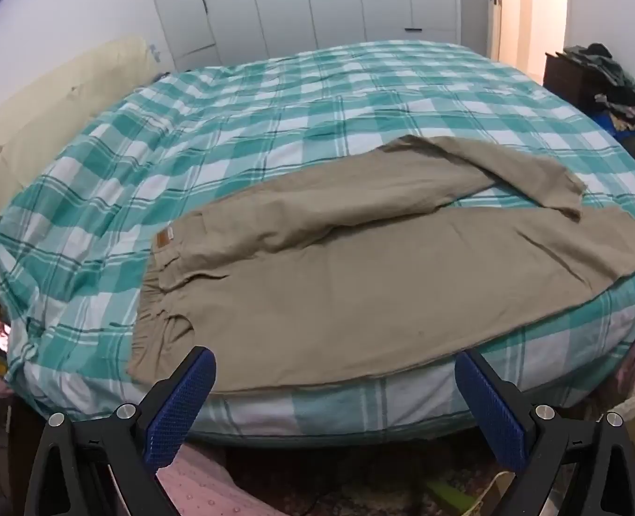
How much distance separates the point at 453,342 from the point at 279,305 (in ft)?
0.691

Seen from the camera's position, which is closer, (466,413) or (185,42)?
(466,413)

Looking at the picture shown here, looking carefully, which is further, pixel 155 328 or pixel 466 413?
pixel 155 328

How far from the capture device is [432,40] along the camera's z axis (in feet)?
5.734

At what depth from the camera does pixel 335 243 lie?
1.375ft

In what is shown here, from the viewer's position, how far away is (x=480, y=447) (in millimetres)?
543

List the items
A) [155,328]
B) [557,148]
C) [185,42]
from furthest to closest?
[185,42]
[557,148]
[155,328]

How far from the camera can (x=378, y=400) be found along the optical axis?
273 mm

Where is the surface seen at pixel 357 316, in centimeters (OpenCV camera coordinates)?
(4.6, 6.7, 32.6)

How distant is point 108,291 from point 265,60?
1.450 m

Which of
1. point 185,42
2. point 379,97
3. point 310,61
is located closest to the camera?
point 379,97

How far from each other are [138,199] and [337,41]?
6.796 ft

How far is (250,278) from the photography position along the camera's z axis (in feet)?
1.302

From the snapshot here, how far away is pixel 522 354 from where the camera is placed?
0.256 metres

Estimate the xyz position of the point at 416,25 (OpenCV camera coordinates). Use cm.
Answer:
(75.9, -188.0, 166.1)

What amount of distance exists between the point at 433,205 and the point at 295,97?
26.92 inches

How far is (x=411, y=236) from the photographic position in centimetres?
39.9

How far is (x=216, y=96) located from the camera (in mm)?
1008

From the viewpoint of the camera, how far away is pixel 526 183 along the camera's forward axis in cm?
42.0

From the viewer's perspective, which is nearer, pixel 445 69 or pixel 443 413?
pixel 443 413

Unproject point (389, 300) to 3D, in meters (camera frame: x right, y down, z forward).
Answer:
(0.085, 0.050, 0.333)

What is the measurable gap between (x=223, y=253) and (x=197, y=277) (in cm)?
5.5

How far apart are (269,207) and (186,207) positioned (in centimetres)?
21.6
